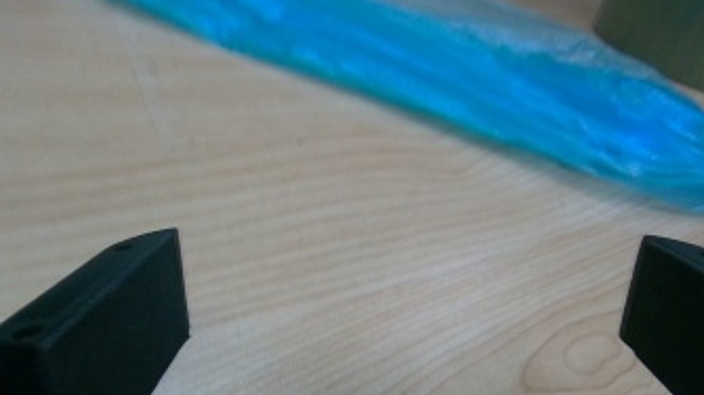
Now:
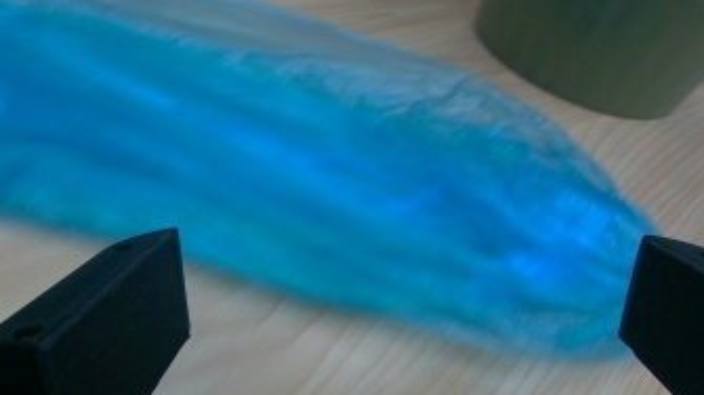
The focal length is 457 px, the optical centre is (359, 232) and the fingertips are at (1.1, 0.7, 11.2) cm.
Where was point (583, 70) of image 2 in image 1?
[685, 55]
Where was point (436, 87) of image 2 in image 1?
[561, 44]
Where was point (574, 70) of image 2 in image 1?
[678, 55]
